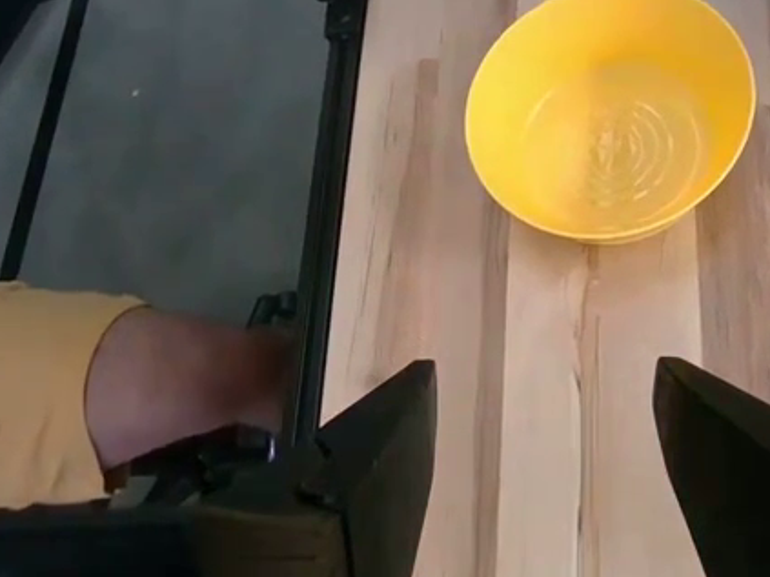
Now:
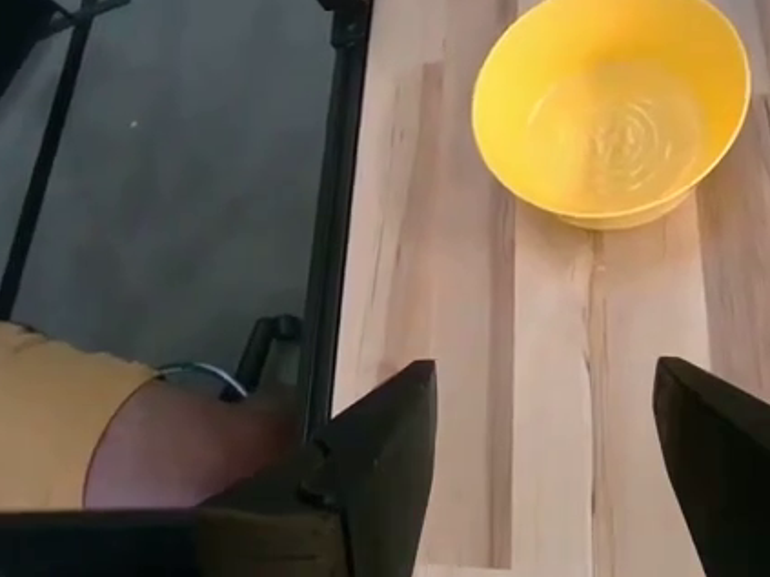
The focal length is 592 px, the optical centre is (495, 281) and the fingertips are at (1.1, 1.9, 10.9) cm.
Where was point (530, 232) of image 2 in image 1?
[524, 242]
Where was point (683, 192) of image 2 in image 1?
[683, 213]
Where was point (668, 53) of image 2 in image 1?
[673, 60]
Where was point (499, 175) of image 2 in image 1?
[491, 189]
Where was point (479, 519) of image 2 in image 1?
[465, 533]
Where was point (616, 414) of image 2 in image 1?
[605, 431]
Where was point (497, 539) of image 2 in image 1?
[483, 554]
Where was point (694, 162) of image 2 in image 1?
[695, 177]
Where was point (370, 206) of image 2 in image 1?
[361, 211]
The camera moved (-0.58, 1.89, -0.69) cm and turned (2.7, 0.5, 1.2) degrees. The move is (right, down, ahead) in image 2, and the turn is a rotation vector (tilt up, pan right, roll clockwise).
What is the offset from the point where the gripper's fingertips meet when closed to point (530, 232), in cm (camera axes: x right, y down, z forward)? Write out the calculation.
In image 1: (524, 242)
Lens distortion: small
With the camera's turn undone = (524, 242) rotated by (-2.7, -0.5, -1.2) degrees = (518, 269)
Disparity in y = 269 − 232 = 37 px
Pixels from centre = 269 − 281 = -12 px
Depth = (focal length × move down − pixels from centre × move ahead) / disparity = (592 × 1.89 − (-12) × (-0.69)) / 37 = (1118.88 − 8.28) / 37 = 1110.6 / 37 = 30.0 cm
Right of the camera = (x − centre x) × depth / focal length = (530 − 495) × 30.0 / 592 = 1.8 cm
Down from the camera = (y − centre y) × depth / focal length = (232 − 281) × 30.0 / 592 = -2.5 cm
From the fingertips = (right, down, depth) − fingertips = (1.8, -2.5, 30.0) − (1.1, 1.9, 10.9) = (0.7, -4.4, 19.1) cm
Between the fingers? no
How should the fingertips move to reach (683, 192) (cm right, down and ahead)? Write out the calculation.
In image 1: (683, 213)
Lens distortion: small
With the camera's turn undone = (683, 213) rotated by (-2.7, -0.5, -1.2) degrees = (675, 237)
Disparity in y = 237 − 192 = 45 px
Pixels from centre = 237 − 281 = -44 px
Depth = (focal length × move down − pixels from centre × move ahead) / disparity = (592 × 1.89 − (-44) × (-0.69)) / 45 = (1118.88 − 30.36) / 45 = 1088.52 / 45 = 24.2 cm
Right of the camera = (x − centre x) × depth / focal length = (683 − 495) × 24.2 / 592 = 7.7 cm
Down from the camera = (y − centre y) × depth / focal length = (192 − 281) × 24.2 / 592 = -3.6 cm
From the fingertips = (right, down, depth) − fingertips = (7.7, -3.6, 24.2) − (1.1, 1.9, 10.9) = (6.6, -5.5, 13.3) cm
Between the fingers? no
